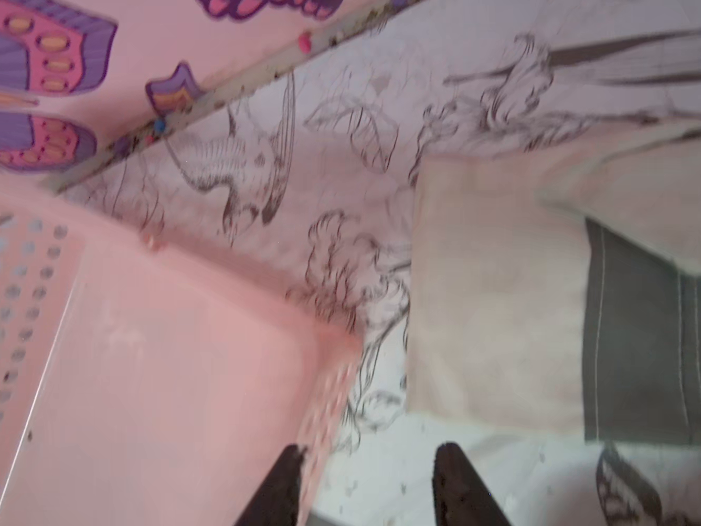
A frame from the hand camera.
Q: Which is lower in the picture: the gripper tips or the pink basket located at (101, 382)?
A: In the picture, the gripper tips appear lower than the pink basket located at (101, 382).
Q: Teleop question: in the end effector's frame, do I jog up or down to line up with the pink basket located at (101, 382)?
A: You'd move down.
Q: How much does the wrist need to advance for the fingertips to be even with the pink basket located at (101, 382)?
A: The pink basket located at (101, 382): 5.2 in.
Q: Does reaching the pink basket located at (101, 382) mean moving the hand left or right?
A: Left for the pink basket located at (101, 382).
